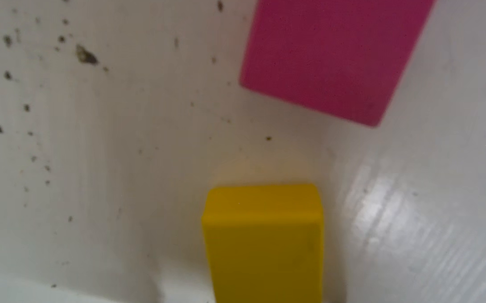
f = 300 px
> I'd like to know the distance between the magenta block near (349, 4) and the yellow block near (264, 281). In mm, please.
Approx. 60 mm.
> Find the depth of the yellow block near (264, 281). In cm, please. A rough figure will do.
Approx. 7 cm.
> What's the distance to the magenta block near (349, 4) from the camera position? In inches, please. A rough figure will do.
Approx. 2 in.
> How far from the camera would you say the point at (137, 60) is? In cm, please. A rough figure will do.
Approx. 7 cm.
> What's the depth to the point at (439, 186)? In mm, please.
Approx. 76 mm.
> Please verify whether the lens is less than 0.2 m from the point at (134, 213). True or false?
True.
